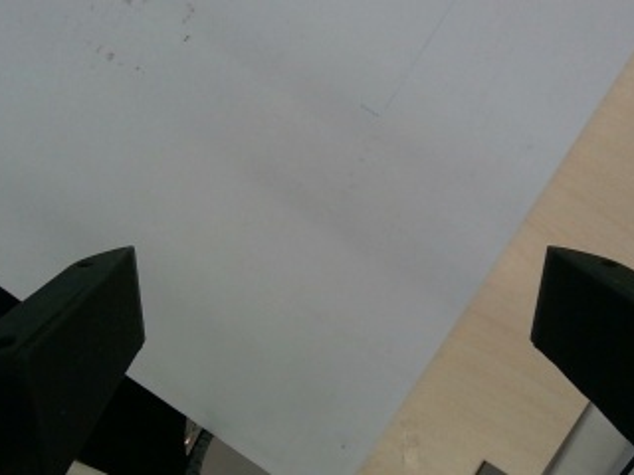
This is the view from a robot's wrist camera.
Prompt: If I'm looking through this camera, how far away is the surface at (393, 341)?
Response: About 31.1 cm.

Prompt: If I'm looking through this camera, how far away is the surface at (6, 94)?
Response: About 31.5 cm.

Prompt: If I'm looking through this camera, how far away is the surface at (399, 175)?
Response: About 31.6 cm.

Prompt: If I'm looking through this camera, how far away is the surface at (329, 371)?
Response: About 31.0 cm.

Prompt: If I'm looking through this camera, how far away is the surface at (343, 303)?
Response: About 31.2 cm.

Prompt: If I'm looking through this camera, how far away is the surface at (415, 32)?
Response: About 31.9 cm.

